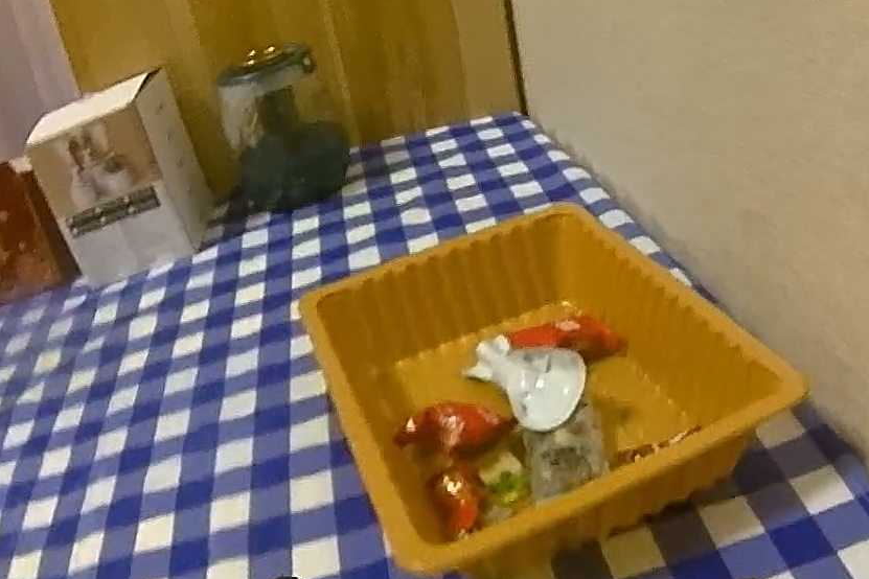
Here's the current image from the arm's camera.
I need the orange tray at <404, 517> at the snacks. Do I move it left or right in the picture? right
Is the orange tray at <404, 517> too wide relative to a 43 centimeters gripper opening? no
Up or down in the image: which way must the orange tray at <404, 517> move to reach the snacks? up
